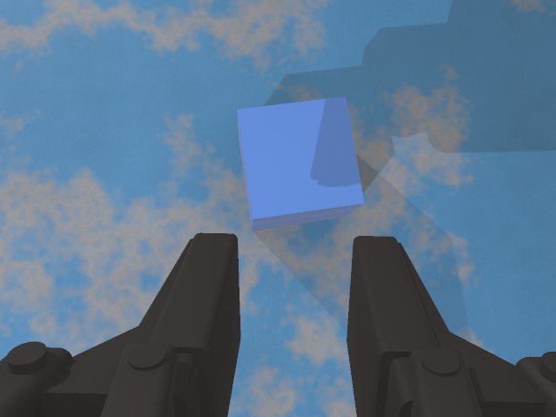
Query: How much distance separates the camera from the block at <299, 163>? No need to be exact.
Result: Looks like 184mm.
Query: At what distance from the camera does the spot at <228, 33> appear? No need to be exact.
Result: The depth is 233mm.
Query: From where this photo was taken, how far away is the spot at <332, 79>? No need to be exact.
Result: The depth is 232mm.
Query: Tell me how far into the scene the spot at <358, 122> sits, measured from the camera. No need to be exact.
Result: I'd say 230mm.
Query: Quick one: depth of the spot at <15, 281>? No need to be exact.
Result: It's 212mm away.
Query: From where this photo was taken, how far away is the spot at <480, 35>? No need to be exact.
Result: That's 240mm.
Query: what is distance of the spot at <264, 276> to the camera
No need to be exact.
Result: It's about 218mm away.
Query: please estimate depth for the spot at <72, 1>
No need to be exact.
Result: 230mm.
